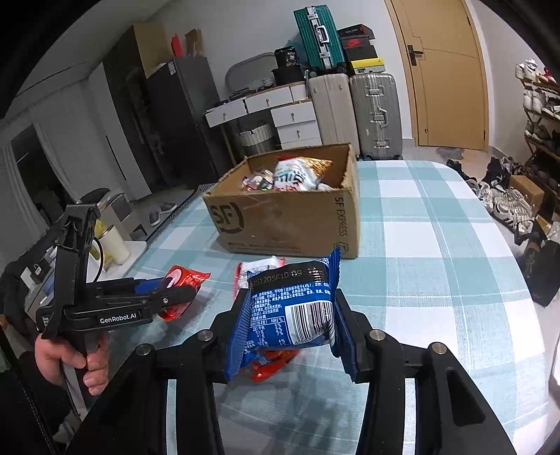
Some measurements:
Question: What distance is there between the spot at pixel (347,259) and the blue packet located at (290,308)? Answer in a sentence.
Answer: As the crow flies, the spot at pixel (347,259) to the blue packet located at (290,308) is 18.3 cm.

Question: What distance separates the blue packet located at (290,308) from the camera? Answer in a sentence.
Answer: From where the picture was taken, the blue packet located at (290,308) is about 9.9 cm away.

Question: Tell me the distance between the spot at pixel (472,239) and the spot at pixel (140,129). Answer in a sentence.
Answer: Measured in 3D, the distance from the spot at pixel (472,239) to the spot at pixel (140,129) is 291.5 cm.

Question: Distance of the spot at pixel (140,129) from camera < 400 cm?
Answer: yes

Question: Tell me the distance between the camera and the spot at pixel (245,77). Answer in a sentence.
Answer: In this image, the depth of the spot at pixel (245,77) is roughly 165.9 cm.

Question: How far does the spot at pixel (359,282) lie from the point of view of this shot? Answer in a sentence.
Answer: The camera depth at the spot at pixel (359,282) is 23.3 cm.

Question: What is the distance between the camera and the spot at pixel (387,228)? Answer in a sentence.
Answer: The spot at pixel (387,228) lies at roughly 29.0 cm from the camera.

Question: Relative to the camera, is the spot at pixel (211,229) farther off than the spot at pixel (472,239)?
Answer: yes

